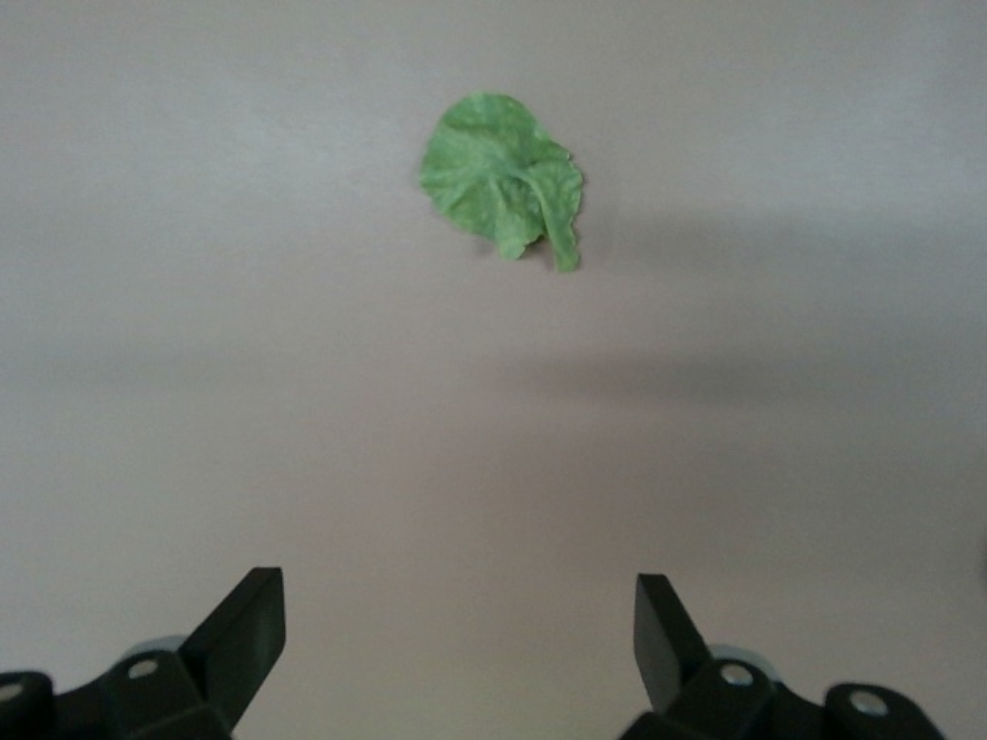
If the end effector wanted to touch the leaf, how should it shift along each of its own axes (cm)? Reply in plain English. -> 1.5 cm to the right, 17.3 cm up and 26.8 cm forward from the fingertips.
